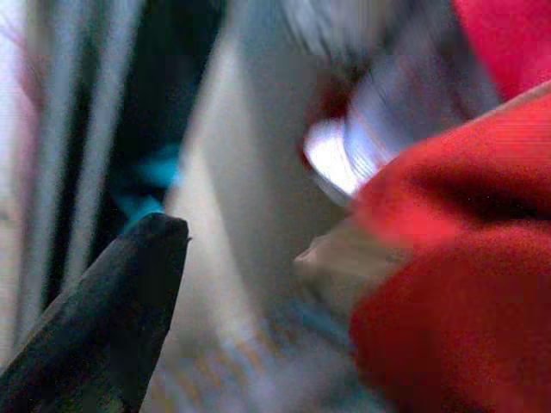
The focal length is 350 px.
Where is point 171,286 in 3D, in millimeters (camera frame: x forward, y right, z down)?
(88, -26, 21)

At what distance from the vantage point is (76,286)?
0.213 feet

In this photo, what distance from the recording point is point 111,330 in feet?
0.198

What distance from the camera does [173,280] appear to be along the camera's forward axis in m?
0.089

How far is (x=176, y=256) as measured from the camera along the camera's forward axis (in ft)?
0.300

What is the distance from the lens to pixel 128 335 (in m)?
0.065

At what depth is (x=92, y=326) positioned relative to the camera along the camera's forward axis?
5.8cm

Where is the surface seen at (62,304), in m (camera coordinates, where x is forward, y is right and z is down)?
(0.061, -0.037, 0.018)

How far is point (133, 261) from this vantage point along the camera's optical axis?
0.232 ft

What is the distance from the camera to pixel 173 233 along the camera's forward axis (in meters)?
0.089

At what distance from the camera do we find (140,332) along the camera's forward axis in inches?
2.76

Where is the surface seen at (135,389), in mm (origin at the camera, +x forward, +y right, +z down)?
(70, -28, 37)
